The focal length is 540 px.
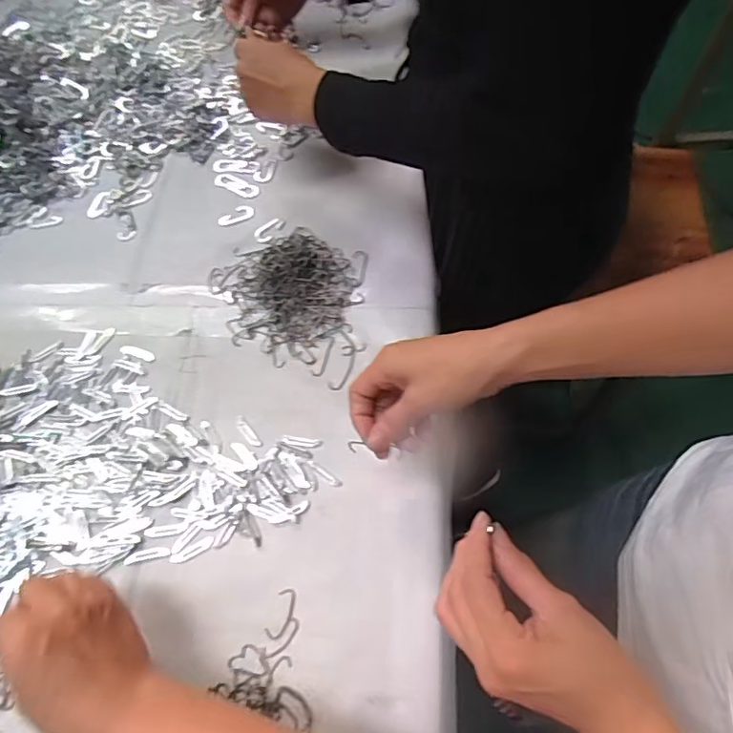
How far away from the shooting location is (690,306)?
1.050 ft

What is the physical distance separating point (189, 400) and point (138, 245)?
20.2 cm

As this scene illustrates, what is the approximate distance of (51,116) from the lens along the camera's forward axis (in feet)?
2.142

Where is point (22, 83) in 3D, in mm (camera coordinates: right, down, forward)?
(-424, -349, 663)

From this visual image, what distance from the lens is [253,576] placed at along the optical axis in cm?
43.3

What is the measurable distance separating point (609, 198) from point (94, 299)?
0.541 meters

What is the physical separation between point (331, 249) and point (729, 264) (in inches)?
14.20

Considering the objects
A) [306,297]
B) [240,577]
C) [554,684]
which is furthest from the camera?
[306,297]

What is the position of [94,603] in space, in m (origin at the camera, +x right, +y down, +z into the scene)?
(-0.174, 0.152, 0.345)

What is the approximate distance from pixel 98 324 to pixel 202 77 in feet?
1.231

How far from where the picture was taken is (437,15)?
0.424 m

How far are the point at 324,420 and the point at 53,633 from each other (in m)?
0.249

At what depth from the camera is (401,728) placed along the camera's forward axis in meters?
0.382

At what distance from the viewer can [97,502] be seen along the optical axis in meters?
0.462

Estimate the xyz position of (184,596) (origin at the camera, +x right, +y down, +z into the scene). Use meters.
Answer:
(-0.145, 0.184, 0.430)

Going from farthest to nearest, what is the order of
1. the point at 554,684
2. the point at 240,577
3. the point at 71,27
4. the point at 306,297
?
the point at 71,27 > the point at 306,297 > the point at 240,577 > the point at 554,684

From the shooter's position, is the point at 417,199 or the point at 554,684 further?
the point at 417,199

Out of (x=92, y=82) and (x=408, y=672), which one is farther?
(x=92, y=82)

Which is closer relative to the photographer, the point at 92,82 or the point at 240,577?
the point at 240,577

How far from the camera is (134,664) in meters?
0.331

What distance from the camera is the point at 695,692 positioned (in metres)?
0.317

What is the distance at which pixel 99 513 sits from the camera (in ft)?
1.502

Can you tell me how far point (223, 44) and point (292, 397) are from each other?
531mm
